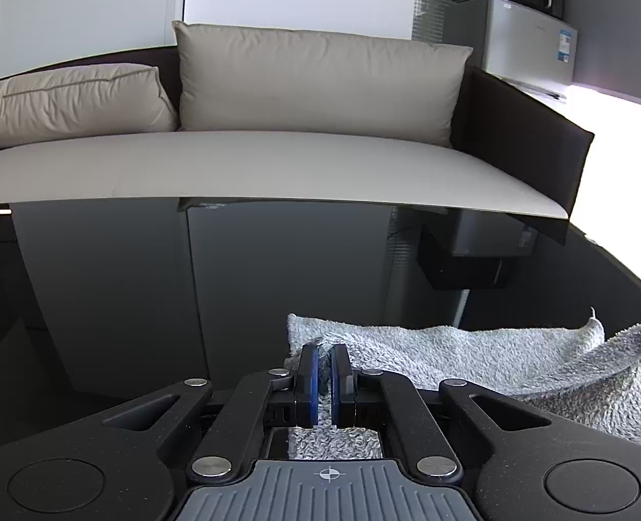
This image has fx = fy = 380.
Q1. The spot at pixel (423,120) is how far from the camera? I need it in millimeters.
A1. 1149

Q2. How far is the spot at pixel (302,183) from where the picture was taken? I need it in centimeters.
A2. 68.3

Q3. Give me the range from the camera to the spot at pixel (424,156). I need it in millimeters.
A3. 969

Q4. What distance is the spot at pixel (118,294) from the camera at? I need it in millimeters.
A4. 311

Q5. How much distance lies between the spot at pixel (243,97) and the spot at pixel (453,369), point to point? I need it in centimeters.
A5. 106.2

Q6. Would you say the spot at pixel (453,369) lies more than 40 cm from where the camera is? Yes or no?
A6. No

